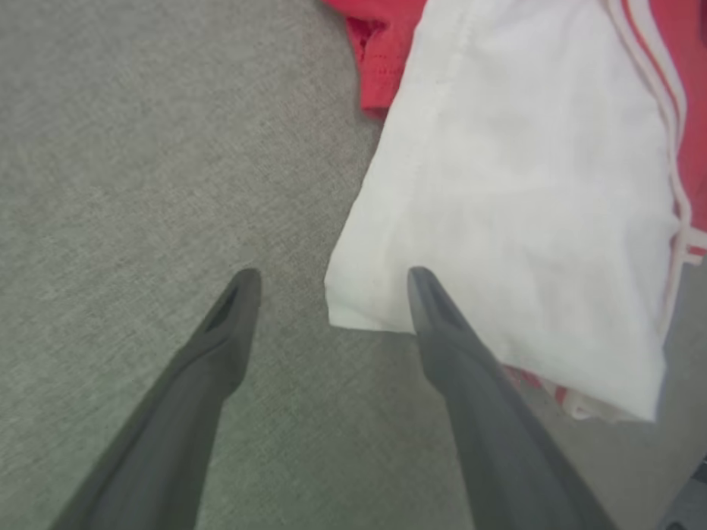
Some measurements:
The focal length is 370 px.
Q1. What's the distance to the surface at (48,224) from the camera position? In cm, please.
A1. 12 cm

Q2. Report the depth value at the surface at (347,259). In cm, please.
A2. 12 cm

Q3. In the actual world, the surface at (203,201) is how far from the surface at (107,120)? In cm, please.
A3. 5 cm

